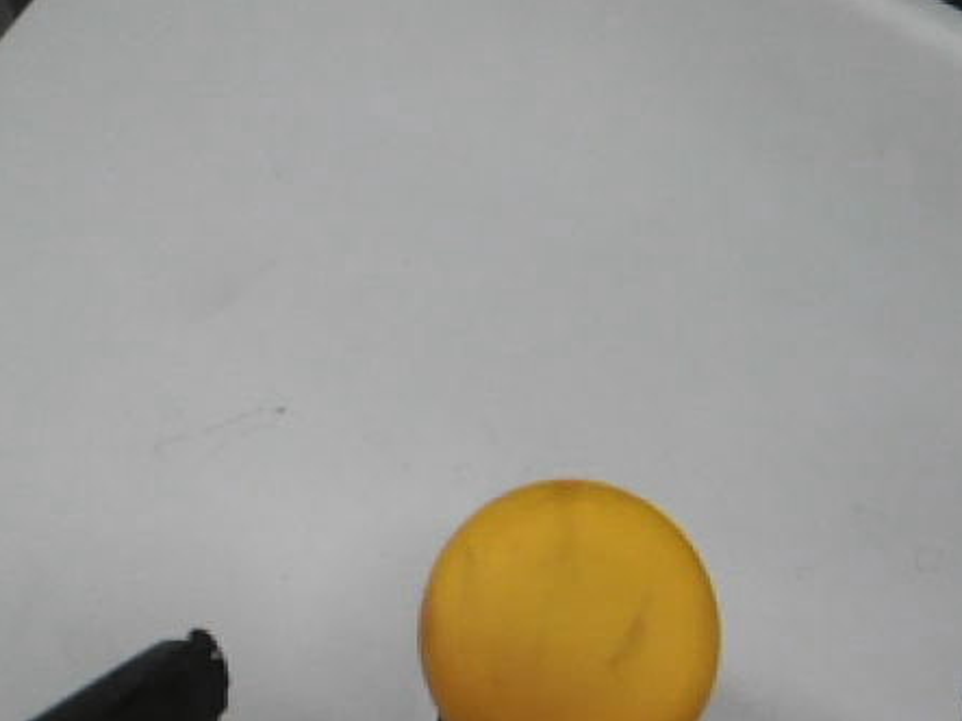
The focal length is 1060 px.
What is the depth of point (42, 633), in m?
0.19
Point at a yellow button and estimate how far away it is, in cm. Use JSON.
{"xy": [570, 635], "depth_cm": 13.2}
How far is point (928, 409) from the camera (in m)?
0.23
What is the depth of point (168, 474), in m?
0.20
